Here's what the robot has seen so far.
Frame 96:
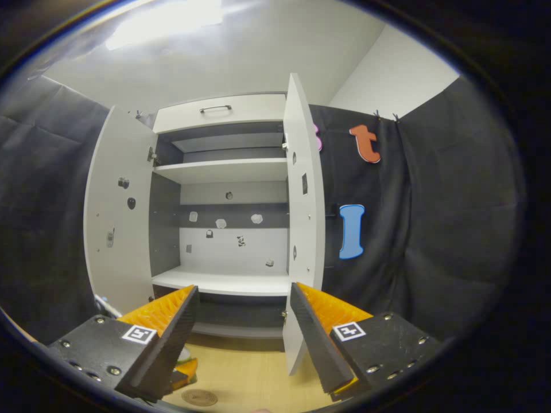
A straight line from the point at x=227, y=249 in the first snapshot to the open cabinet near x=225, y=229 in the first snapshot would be 102 mm long.
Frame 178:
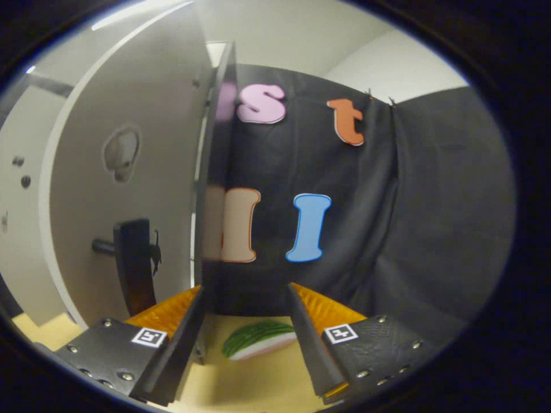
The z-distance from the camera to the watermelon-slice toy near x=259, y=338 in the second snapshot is 462 mm.
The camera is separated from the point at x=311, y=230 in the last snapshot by 734 mm.
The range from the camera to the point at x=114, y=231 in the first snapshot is 326 mm.
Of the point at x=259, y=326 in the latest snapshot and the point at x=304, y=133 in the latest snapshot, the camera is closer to the point at x=259, y=326 in the latest snapshot.
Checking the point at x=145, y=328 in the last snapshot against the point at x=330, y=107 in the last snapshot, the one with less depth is the point at x=145, y=328 in the last snapshot.
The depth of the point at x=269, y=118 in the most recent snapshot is 649 mm.
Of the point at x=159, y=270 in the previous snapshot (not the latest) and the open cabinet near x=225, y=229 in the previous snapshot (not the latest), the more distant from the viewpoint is the open cabinet near x=225, y=229 in the previous snapshot (not the latest).
